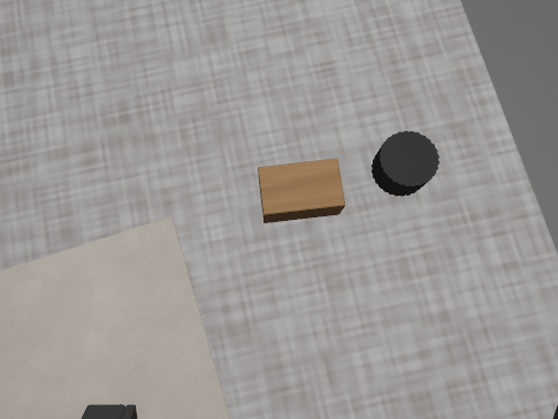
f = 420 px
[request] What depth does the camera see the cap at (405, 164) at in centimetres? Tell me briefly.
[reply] Looks like 27.7 cm.
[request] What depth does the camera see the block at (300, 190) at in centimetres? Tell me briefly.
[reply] Looks like 26.8 cm.
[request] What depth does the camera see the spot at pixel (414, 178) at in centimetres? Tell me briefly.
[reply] Looks like 27.5 cm.
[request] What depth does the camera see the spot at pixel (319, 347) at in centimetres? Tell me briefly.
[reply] Looks like 26.7 cm.
